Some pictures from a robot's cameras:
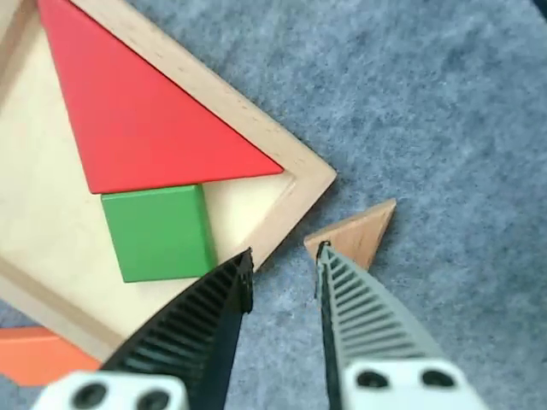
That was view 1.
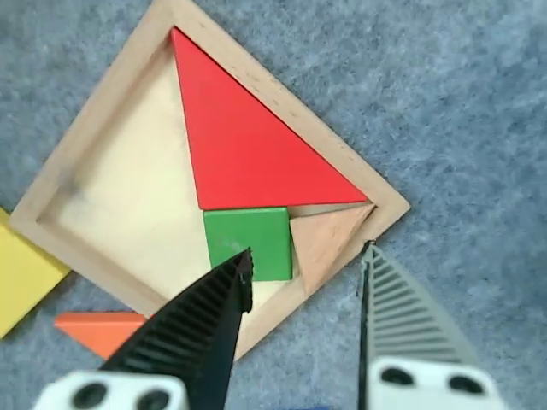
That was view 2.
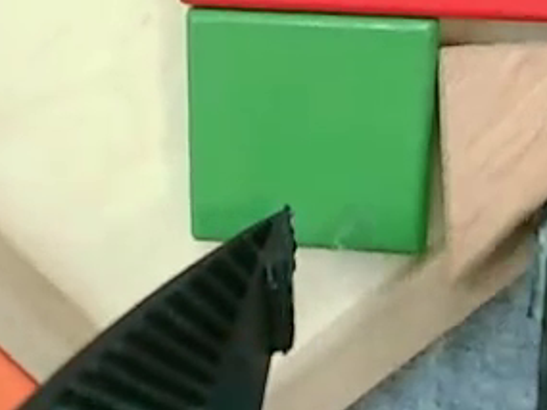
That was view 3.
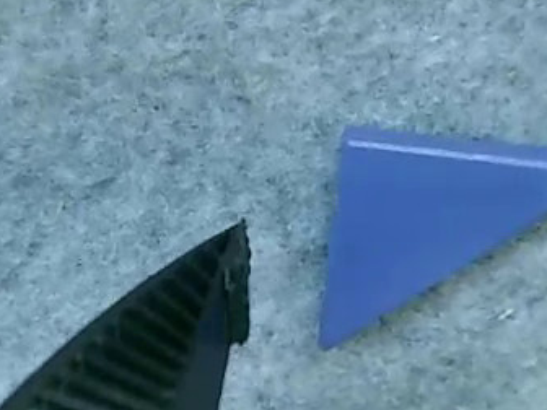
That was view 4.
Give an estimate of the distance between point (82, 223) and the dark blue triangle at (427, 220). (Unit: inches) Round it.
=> Approximately 3 inches.
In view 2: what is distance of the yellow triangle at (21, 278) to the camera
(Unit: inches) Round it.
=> Approximately 7 inches.
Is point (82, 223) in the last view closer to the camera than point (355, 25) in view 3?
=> Nope.
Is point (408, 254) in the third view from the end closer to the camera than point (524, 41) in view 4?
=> Nope.
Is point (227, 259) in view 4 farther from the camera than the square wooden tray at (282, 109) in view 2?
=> Nope.
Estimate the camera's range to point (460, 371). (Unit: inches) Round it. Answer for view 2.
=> Approximately 3 inches.
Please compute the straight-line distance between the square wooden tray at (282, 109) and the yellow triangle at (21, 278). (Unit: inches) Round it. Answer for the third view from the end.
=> Approximately 6 inches.
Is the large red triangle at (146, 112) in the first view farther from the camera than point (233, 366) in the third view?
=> Yep.
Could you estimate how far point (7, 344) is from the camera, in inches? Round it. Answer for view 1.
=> Approximately 6 inches.
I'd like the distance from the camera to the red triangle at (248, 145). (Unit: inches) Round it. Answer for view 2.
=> Approximately 6 inches.
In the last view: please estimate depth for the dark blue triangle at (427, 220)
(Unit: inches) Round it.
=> Approximately 5 inches.
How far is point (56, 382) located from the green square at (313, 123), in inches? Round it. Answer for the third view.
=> Approximately 2 inches.
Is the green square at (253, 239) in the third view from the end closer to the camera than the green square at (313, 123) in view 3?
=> Nope.
